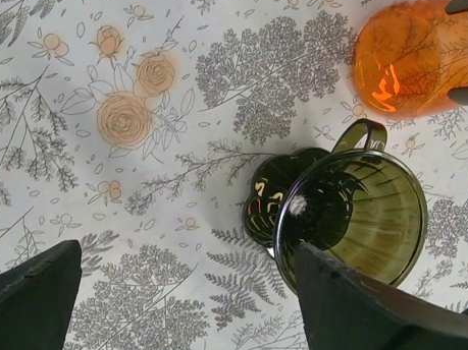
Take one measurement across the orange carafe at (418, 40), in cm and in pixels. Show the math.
Real size: about 7.9 cm
Edge pixels: (414, 0), (426, 114)
Apparent size = sqrt((426 - 414)^2 + (114 - 0)^2) = 115 px
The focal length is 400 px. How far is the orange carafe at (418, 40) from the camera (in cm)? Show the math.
Distance = focal length * real size / apparent size = 400 * 7.9 / 115 = 27.5 cm
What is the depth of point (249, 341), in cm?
34.6
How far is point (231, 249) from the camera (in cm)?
32.6
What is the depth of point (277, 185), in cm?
29.4
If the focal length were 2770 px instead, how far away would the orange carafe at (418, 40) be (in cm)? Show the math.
Distance = focal length * real size / apparent size = 2770 * 7.9 / 115 = 190.3 cm
